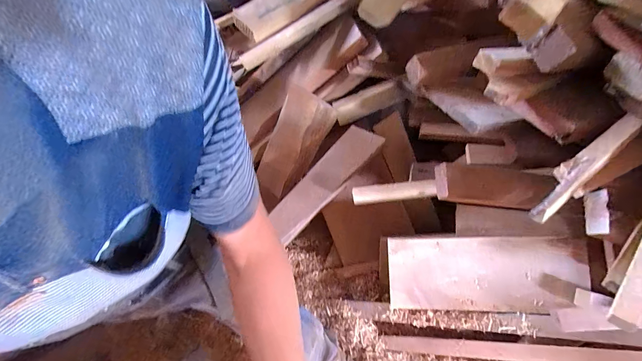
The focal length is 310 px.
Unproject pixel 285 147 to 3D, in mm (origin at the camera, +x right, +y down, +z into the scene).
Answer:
(-139, -131, 1223)

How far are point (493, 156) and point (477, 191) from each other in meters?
0.35

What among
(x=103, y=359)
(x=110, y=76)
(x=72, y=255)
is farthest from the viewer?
(x=103, y=359)

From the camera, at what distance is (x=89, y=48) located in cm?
16.9

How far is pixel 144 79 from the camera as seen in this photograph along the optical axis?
7.51 inches

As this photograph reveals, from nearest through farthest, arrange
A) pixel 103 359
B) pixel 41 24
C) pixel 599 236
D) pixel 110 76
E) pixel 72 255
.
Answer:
pixel 41 24 < pixel 110 76 < pixel 72 255 < pixel 599 236 < pixel 103 359

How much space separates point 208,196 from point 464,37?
1033 mm

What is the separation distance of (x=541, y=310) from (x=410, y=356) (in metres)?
0.40

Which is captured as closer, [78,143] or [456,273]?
[78,143]

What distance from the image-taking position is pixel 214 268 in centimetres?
51.9

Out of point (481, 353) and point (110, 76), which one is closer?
point (110, 76)

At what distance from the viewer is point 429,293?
3.076 feet

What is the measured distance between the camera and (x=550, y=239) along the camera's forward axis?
884 millimetres

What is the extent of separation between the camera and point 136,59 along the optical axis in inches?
7.17

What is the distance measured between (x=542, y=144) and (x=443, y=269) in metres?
0.50

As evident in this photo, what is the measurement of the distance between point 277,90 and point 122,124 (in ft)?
3.41

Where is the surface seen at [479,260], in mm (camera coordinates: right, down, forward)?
(470, 238, 915)

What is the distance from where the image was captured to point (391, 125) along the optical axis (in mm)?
1141

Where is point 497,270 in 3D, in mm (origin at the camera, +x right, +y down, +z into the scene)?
(518, 264, 904)

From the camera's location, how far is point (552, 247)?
0.88 m

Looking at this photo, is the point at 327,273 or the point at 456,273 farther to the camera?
the point at 327,273

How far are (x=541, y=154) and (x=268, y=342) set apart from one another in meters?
1.02

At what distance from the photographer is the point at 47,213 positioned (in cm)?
21.3
